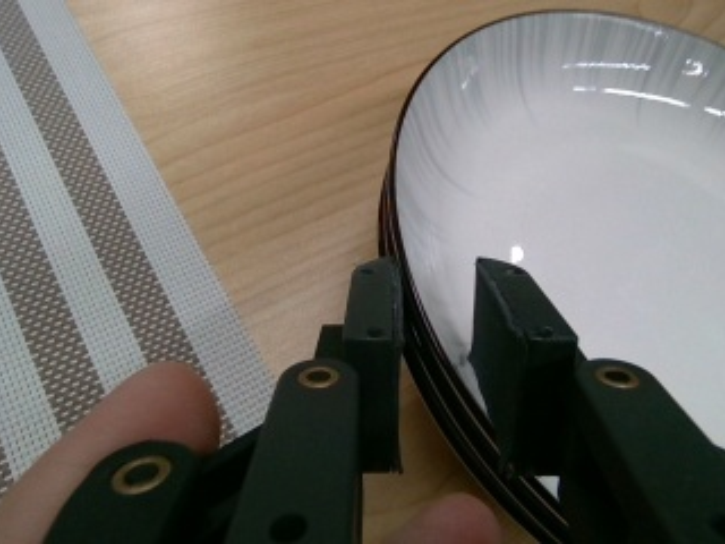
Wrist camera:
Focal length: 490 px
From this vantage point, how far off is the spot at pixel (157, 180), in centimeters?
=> 15.8 cm
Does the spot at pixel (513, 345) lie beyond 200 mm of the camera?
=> no
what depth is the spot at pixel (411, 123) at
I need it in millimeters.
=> 118 mm
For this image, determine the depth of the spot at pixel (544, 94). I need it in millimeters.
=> 167 mm
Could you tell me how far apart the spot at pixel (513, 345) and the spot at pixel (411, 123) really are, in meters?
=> 0.065 m
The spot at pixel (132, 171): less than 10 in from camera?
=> yes
